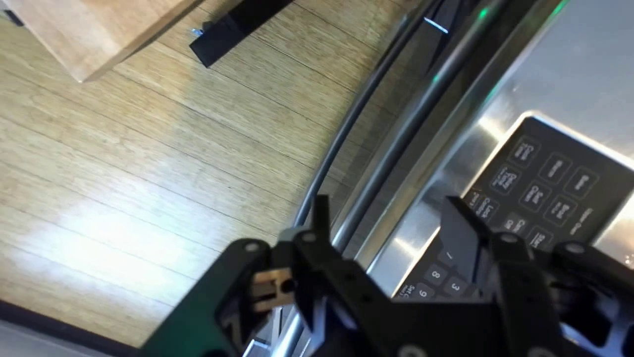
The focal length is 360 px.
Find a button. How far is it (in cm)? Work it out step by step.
Pixel: (553, 170)
Edge pixels: (546, 181), (563, 156)
Apparent size = √((563 - 546)² + (181 - 156)²) = 30 px
Real size ≈ 2.0 cm
Depth = focal length · real size / apparent size = 360 · 2.0 / 30 = 24.0 cm
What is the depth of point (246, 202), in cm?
120.9
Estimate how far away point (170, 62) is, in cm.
104.9
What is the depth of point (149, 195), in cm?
117.7
